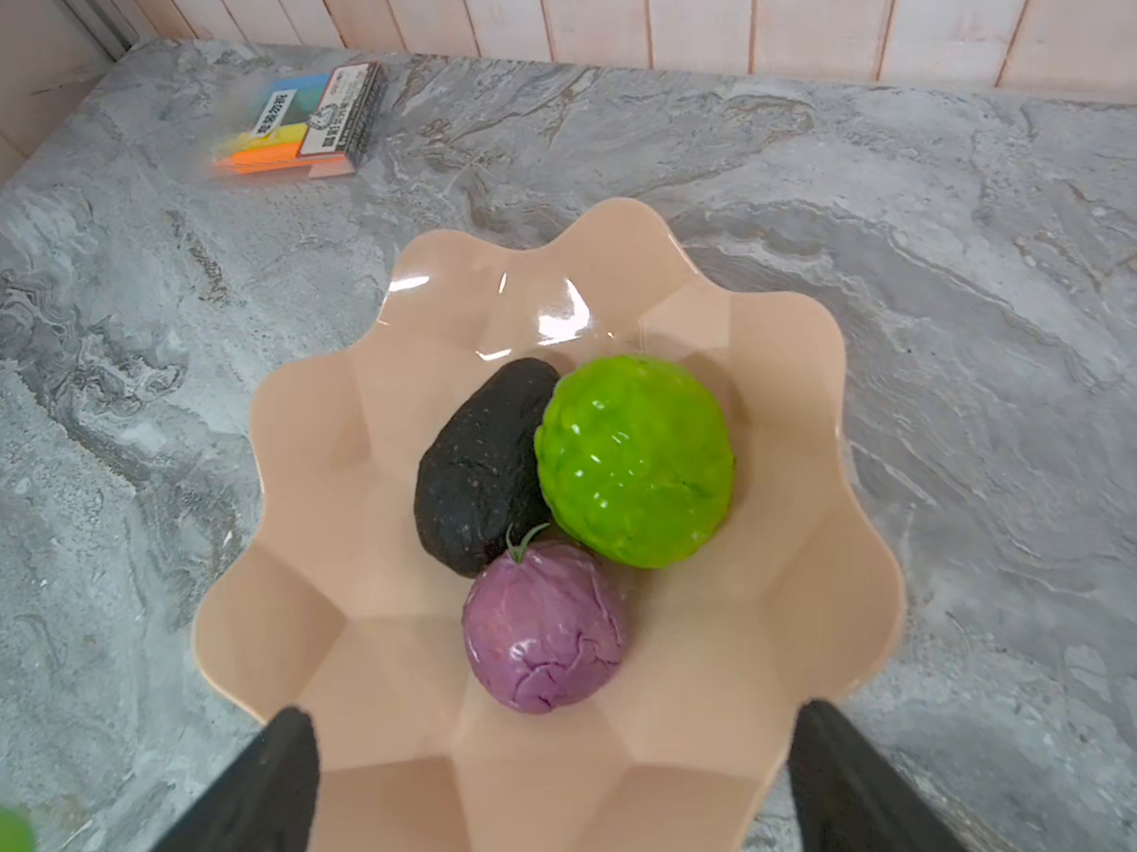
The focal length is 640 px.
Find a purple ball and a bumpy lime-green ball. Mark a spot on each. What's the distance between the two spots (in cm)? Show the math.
Purple ball: pixel (543, 610), depth ≈ 21.8 cm
Bumpy lime-green ball: pixel (632, 443), depth ≈ 21.9 cm
Gap in the image plane ≈ 6.1 cm
Depth gap = 21.9 - 21.8 = 0.1 cm
Straight-line distance = √(gap in the image plane² + depth gap²) = √(6.1² + 0.1²) = 6.1 cm
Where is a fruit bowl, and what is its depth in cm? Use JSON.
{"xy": [587, 809], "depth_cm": 20.6}
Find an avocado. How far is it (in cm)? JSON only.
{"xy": [479, 502], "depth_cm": 25.0}
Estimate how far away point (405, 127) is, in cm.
46.6
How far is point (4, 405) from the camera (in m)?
0.430
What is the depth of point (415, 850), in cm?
20.0
